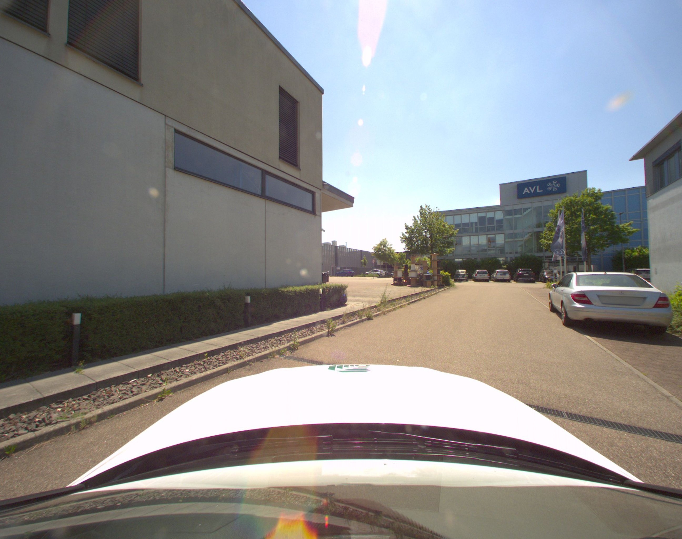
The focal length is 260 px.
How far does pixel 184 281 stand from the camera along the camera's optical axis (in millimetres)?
6058

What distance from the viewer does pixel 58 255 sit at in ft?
14.2

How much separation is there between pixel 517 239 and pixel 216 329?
4424cm

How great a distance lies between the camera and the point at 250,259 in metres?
7.71

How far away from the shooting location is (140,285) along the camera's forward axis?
17.4 feet

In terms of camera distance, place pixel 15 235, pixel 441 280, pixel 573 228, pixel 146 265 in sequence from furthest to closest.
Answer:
pixel 573 228 > pixel 441 280 > pixel 146 265 > pixel 15 235

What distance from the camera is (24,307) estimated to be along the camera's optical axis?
3526 mm

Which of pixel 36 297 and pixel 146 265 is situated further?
pixel 146 265

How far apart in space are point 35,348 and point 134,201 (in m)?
3.07

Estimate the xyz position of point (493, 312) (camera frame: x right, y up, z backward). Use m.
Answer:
(5.30, -1.56, -9.16)

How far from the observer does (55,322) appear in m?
3.44

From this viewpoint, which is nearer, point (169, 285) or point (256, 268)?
point (169, 285)

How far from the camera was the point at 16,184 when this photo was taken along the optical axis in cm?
395

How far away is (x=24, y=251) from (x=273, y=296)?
430 cm

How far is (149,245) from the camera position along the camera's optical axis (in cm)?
546

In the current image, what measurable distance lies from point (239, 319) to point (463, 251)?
4173 cm

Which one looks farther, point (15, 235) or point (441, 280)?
point (441, 280)

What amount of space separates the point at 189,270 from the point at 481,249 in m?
42.7

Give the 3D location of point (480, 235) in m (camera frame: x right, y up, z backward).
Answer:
(21.53, 5.12, -40.64)

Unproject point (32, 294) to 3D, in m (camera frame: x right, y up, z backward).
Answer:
(-5.00, -0.42, -4.08)

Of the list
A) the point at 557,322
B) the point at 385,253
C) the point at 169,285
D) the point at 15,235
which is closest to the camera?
the point at 15,235

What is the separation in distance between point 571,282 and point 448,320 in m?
3.31

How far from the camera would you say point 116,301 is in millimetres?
4395
